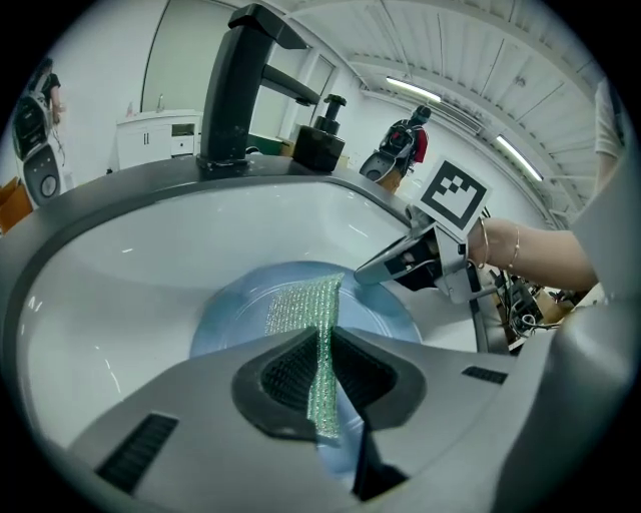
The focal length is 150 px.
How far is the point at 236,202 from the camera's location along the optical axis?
14.8 centimetres

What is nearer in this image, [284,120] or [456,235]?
[456,235]

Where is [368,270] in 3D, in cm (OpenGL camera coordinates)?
(6.2, -1.8, -19.5)

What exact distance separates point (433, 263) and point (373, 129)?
4494 mm

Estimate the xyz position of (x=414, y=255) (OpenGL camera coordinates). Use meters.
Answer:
(0.107, 0.000, -0.159)

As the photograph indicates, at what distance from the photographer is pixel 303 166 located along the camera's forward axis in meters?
0.25

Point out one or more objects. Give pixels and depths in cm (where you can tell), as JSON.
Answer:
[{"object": "dark soap dispenser", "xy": [322, 139], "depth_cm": 21.7}, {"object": "black faucet", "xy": [235, 90]}]

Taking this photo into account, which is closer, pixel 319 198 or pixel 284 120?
pixel 319 198

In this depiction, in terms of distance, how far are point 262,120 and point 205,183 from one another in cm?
324.3

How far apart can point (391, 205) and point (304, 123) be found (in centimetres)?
386.6

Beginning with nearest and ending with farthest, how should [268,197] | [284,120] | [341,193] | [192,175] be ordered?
[192,175] < [268,197] < [341,193] < [284,120]

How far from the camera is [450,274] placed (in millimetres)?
137

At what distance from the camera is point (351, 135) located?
327.6cm

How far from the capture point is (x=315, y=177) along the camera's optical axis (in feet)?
0.76

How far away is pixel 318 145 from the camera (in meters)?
0.22

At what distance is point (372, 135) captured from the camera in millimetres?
3140

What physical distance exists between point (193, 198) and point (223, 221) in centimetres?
4.0

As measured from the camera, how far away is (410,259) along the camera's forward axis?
0.16m
